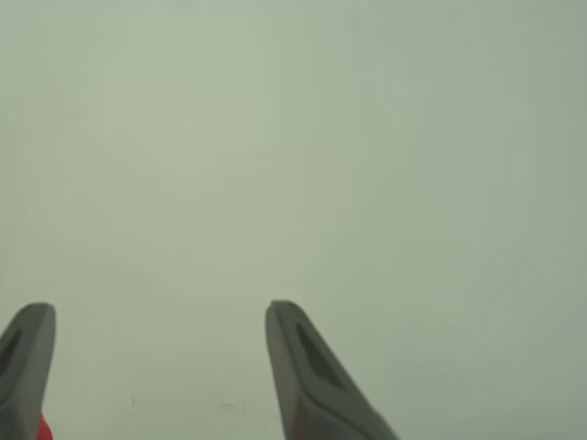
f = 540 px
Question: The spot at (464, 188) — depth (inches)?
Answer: about 18.9 in

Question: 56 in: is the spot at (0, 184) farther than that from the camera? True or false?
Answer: false

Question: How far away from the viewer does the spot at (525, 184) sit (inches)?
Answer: about 18.5 in

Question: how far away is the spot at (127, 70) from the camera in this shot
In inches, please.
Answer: about 20.5 in

